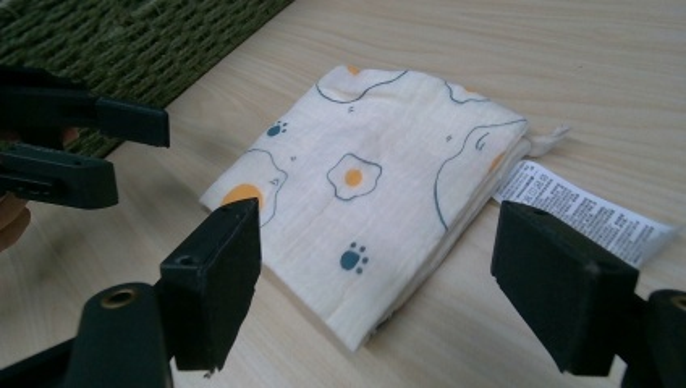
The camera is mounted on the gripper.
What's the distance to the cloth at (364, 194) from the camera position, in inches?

about 7.6 inches

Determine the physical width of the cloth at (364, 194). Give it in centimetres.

about 14.8 centimetres

